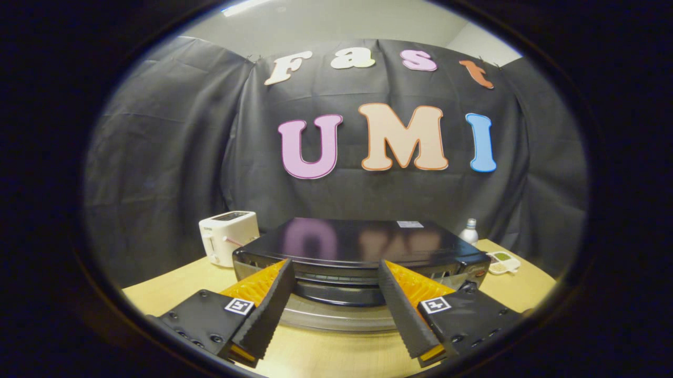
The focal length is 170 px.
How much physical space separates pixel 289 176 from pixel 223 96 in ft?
2.265

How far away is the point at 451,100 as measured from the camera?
524mm

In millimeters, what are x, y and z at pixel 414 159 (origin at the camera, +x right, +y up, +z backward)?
(281, 161, -608)

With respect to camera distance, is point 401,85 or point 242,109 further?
point 242,109

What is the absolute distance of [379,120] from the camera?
60.5 centimetres

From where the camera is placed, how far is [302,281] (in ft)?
0.542

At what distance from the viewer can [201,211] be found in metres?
0.623

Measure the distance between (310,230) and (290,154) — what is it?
52.1 cm

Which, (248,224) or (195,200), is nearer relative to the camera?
(248,224)

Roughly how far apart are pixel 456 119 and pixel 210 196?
119.3cm

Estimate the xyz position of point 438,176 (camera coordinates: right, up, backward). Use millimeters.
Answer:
(385, 87, -599)

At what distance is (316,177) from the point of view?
2.272 feet

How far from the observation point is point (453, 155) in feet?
1.877

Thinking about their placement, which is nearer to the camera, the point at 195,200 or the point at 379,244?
the point at 379,244

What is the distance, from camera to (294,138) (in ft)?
2.247

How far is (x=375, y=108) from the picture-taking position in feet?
1.969

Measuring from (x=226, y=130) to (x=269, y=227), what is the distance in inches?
24.92

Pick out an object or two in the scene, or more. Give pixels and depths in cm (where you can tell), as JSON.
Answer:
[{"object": "black toaster oven", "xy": [363, 247], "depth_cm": 22.0}, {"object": "wooden table", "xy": [336, 357]}, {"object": "white toaster", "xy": [227, 236]}]
